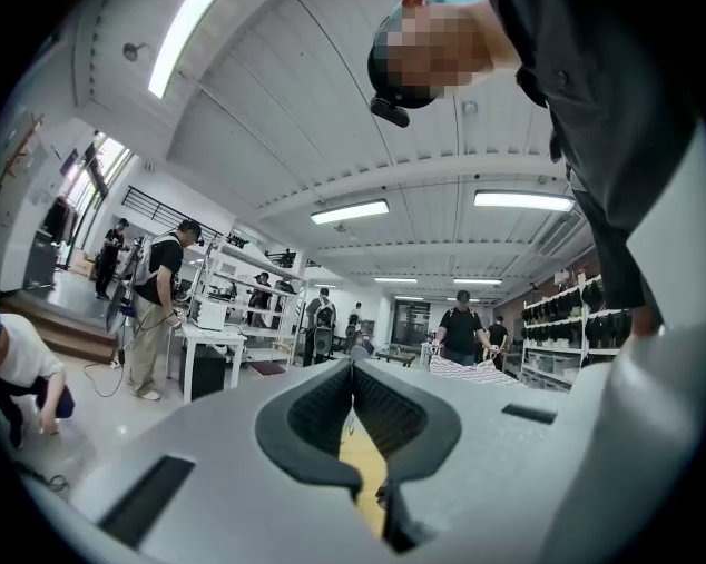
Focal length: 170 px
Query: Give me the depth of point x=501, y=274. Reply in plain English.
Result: The range from the camera to point x=501, y=274 is 3.76 m.
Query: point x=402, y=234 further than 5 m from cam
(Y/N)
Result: N
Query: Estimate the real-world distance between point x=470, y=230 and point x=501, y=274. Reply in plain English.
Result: Going straight from point x=470, y=230 to point x=501, y=274 covers 2.39 m.
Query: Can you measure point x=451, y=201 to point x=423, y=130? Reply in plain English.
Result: The estimated distance from point x=423, y=130 to point x=451, y=201 is 1.18 m.
